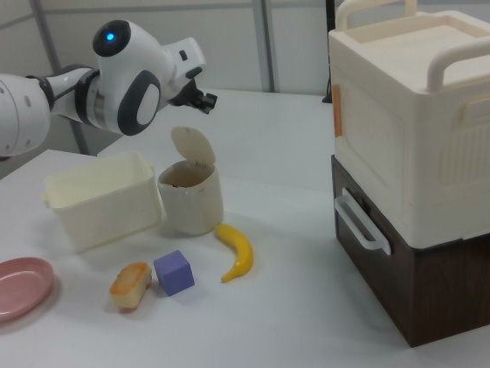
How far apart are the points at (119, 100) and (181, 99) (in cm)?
18.6
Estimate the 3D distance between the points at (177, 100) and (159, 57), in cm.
13.2
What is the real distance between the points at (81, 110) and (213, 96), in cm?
28.1
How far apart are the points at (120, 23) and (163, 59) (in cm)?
9.8
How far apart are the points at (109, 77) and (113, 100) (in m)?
0.038
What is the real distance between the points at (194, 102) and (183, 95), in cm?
6.9
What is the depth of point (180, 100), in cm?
103.4
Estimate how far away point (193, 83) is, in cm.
104.0
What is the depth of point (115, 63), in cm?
84.8
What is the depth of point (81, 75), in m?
0.908
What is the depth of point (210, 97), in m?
1.081
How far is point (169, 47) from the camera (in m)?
0.978
